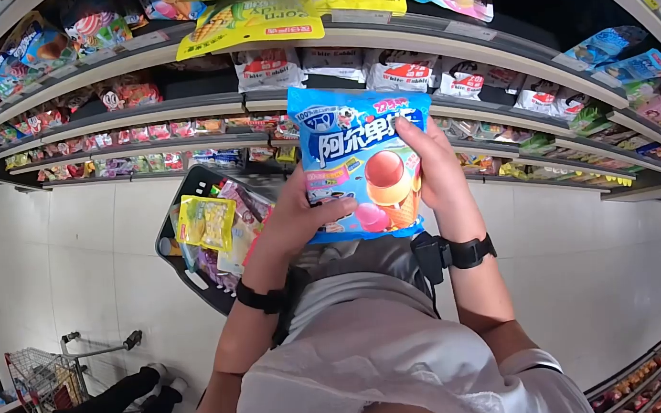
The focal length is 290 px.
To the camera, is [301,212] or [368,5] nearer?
[301,212]

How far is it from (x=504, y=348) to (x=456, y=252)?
0.455 ft

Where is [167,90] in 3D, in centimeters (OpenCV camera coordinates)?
(-44.2, -32.2, 66.9)

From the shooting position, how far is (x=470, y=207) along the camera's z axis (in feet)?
1.044

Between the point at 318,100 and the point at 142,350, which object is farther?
the point at 142,350

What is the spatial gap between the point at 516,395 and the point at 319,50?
709 mm

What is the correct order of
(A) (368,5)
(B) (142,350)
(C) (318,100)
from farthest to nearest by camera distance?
(B) (142,350) → (A) (368,5) → (C) (318,100)

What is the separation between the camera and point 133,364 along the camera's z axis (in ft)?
4.221

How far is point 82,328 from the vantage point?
1274 mm

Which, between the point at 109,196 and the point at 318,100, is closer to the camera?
the point at 318,100

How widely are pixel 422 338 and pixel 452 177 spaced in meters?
0.173

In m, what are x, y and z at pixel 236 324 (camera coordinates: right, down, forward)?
(-0.122, 0.154, 0.349)

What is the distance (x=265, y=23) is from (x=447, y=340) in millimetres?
390

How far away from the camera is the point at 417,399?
17.7 centimetres

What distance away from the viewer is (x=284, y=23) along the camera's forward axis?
294 mm

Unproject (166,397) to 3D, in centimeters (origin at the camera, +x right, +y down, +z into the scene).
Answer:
(-90.0, 105.9, 118.2)

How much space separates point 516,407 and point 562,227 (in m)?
1.794

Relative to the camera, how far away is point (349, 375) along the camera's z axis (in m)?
0.216

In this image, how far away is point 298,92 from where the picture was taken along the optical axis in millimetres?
317

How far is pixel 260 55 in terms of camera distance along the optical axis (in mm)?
542

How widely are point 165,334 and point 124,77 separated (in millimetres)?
1334

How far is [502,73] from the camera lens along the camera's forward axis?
0.609m

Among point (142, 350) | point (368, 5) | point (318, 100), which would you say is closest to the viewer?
point (318, 100)
